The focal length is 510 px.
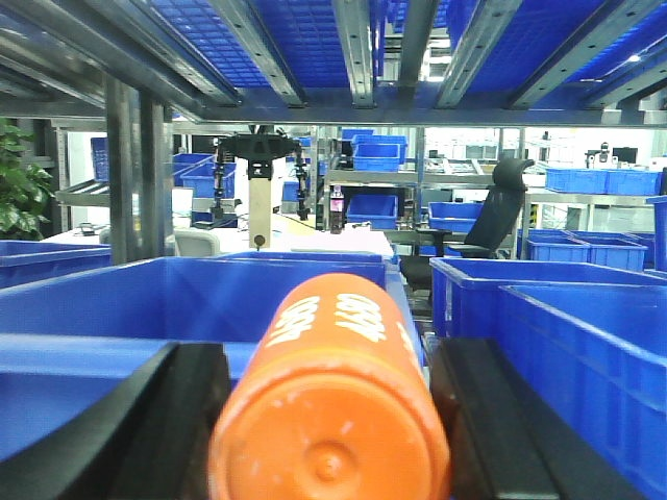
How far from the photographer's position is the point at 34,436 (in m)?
0.329

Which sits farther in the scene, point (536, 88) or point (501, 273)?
point (501, 273)

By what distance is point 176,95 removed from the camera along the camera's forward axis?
94.0 cm

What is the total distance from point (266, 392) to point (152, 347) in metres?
0.200

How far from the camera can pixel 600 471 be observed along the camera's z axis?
7.1 centimetres

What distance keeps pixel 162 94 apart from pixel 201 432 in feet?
2.893

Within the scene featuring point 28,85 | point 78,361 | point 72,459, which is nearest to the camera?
point 72,459

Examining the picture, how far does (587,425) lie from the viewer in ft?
1.314

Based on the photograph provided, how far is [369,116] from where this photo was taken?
3.509 feet

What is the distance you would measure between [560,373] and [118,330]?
0.468 m

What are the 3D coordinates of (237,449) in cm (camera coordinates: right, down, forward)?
(-1.5, 3.8, 8.8)

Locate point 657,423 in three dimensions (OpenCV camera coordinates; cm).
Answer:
(20.2, 11.9, 31.1)

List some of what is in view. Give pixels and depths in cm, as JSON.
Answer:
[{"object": "orange cylinder", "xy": [334, 396], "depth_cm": 8.8}]

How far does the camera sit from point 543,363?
50.0 cm

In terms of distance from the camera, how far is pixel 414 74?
95.0cm

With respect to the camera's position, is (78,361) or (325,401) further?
(78,361)

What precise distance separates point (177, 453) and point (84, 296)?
19.68 inches

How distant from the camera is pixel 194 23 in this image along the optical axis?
2.422 ft
